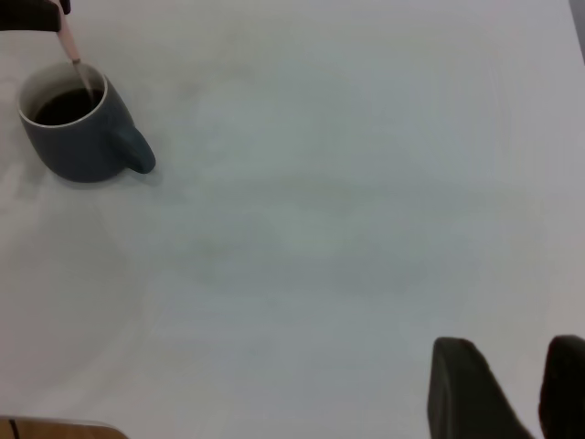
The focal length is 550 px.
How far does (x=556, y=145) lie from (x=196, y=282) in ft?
1.300

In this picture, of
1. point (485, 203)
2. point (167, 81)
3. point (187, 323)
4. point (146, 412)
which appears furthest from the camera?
point (167, 81)

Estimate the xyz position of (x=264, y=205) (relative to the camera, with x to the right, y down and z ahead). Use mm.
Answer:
(-23, -19, 554)

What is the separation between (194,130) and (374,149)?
0.637ft

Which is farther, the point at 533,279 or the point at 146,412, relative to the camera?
the point at 533,279

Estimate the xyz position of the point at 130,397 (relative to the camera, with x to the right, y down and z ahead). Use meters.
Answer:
(-0.129, 0.143, 0.461)

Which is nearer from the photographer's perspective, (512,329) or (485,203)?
(512,329)

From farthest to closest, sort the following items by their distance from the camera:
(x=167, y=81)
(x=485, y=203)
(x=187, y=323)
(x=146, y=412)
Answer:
(x=167, y=81)
(x=485, y=203)
(x=187, y=323)
(x=146, y=412)

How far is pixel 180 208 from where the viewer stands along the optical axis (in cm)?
55.2

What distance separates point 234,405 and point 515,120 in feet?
1.371

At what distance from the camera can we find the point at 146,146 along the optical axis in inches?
21.34

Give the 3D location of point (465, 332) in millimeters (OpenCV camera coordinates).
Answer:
(155, 94, 487)

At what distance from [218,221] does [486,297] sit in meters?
0.260

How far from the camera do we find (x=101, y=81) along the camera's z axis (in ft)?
1.713

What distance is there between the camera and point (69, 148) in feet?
1.690

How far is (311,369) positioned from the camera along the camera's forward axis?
0.471 m

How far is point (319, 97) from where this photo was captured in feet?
2.048

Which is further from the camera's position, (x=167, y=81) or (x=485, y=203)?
(x=167, y=81)

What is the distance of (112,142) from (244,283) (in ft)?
0.600

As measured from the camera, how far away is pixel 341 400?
45.8 centimetres

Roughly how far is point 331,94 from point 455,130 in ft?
0.463

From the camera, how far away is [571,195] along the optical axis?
0.557 m

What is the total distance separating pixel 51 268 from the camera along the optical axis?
1.707 ft
